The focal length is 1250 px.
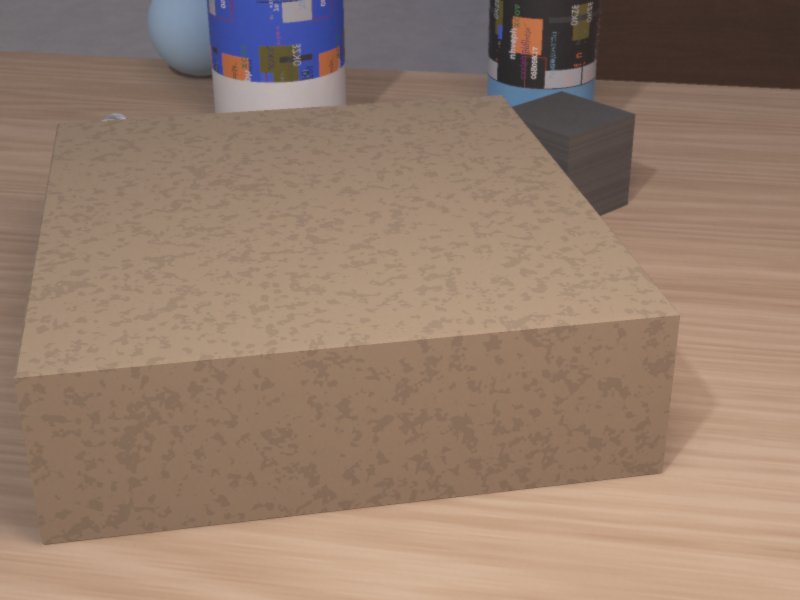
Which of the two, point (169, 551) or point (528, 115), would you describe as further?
point (528, 115)

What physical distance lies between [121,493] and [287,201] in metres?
0.139

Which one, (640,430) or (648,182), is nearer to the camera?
(640,430)

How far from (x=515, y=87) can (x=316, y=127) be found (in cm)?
16.2

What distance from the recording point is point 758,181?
25.92 inches

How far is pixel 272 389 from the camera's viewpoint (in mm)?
382

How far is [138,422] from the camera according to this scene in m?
0.379

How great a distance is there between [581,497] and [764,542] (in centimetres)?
6.0

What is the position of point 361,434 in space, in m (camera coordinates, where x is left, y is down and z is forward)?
(0.012, 0.043, 0.396)

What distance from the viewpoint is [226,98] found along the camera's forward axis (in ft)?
2.290

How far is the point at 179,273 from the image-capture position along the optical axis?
16.66 inches

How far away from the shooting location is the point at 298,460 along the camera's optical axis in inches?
15.58

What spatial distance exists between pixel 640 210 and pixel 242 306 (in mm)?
285

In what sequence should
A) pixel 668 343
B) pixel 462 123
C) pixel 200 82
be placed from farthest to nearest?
1. pixel 200 82
2. pixel 462 123
3. pixel 668 343

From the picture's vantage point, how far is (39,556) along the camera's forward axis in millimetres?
389

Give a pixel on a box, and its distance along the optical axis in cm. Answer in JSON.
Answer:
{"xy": [326, 319], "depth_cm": 39.4}

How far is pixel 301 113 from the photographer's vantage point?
56.8 cm

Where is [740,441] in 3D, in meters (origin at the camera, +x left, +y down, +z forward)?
(-0.121, 0.050, 0.443)
